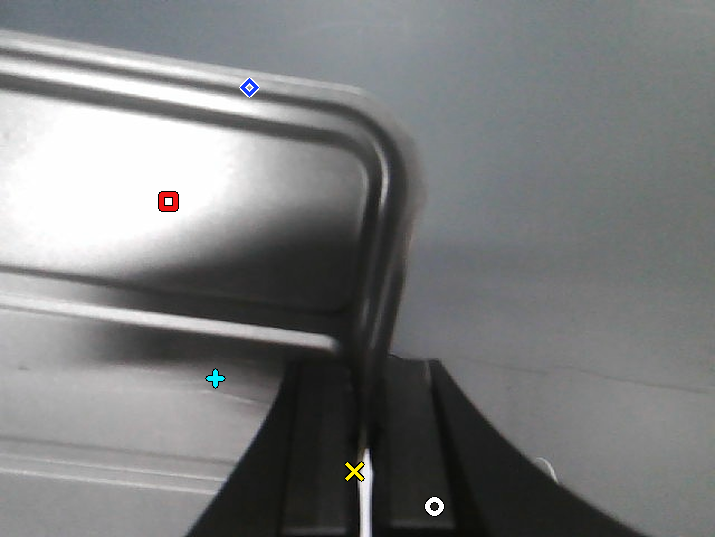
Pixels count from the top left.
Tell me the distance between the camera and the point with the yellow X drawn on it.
8.5 cm
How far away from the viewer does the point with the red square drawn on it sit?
11.5 cm
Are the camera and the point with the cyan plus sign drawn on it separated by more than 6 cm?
yes
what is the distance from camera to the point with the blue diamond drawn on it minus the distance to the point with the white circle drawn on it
2.6 cm
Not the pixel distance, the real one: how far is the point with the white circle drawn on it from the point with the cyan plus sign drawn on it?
6.8 cm
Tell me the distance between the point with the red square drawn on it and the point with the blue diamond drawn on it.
3.0 cm
